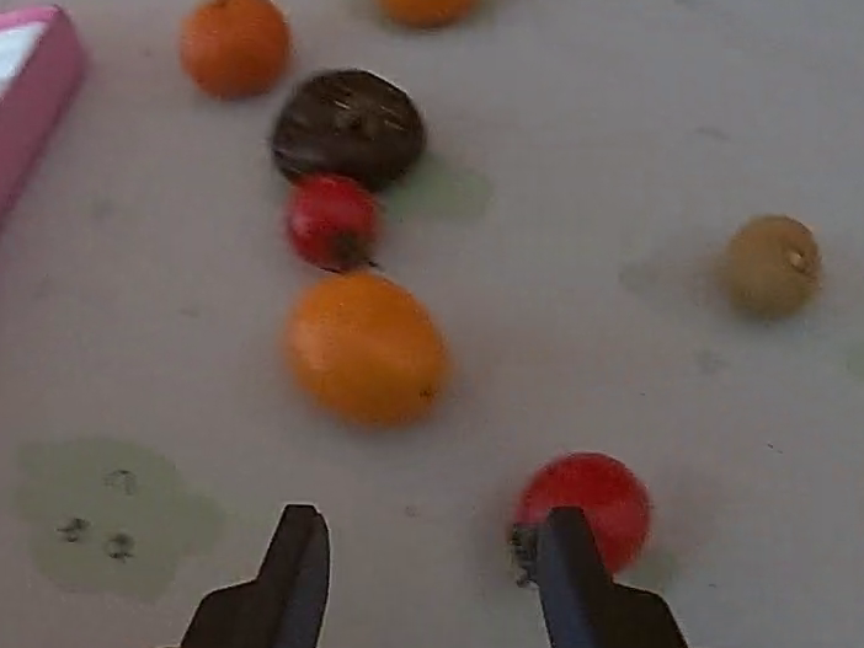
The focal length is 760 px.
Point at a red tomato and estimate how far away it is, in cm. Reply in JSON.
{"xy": [328, 218], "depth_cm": 19.9}
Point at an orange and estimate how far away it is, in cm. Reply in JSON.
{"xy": [362, 346], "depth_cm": 16.8}
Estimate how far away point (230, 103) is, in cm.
25.8
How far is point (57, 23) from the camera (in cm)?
26.0
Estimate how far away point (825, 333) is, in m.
0.181
